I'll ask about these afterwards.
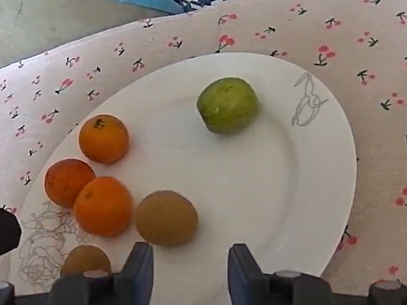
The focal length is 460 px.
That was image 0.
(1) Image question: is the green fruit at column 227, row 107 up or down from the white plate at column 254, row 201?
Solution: Up
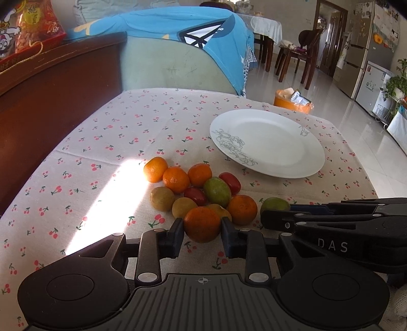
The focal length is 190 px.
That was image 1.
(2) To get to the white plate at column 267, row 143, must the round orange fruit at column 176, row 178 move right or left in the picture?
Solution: Right
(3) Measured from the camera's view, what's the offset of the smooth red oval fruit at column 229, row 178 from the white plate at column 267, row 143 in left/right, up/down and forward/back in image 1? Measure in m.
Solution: Left 0.078 meters, down 0.060 meters, back 0.085 meters
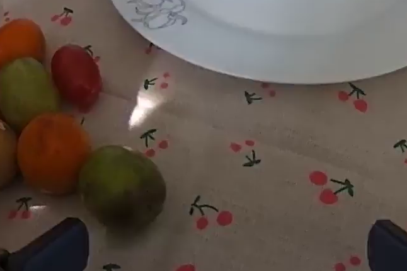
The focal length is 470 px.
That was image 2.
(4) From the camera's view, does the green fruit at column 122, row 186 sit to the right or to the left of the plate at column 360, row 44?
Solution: Left
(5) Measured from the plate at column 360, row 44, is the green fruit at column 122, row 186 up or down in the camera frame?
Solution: Down
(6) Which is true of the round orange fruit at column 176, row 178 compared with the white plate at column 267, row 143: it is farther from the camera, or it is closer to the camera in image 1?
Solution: Closer
